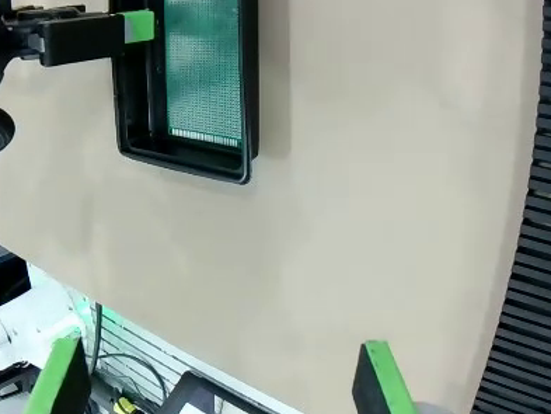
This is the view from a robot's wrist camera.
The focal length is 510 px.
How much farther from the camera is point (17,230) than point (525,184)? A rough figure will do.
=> Roughly 16 inches.
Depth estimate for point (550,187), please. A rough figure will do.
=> Roughly 9 inches.
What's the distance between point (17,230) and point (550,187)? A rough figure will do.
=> Roughly 27 inches.
